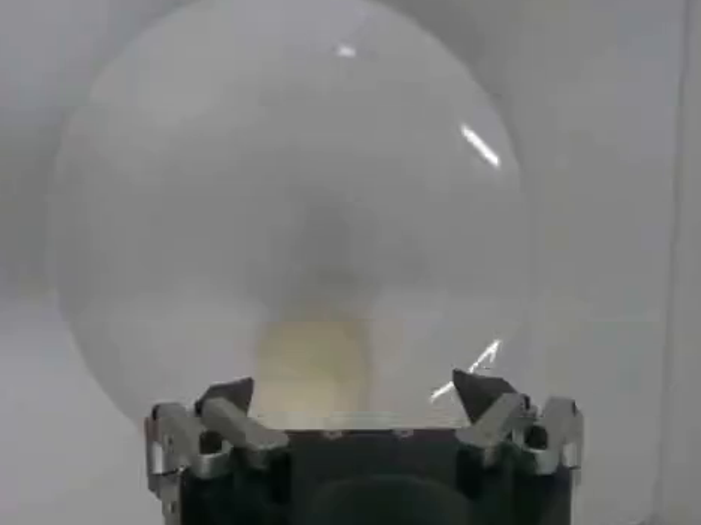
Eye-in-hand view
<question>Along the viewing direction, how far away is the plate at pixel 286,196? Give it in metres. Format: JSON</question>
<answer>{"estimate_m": 0.320}</answer>
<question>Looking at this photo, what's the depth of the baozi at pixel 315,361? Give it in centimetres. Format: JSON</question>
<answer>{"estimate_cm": 32.6}</answer>
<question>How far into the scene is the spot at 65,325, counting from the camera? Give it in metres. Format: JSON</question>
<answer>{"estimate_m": 0.277}</answer>
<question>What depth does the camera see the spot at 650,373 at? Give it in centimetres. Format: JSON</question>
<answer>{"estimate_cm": 43.5}</answer>
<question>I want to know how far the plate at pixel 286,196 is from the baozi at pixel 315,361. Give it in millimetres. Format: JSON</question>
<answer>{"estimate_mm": 111}</answer>
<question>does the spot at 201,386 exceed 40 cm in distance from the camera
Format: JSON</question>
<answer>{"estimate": false}</answer>
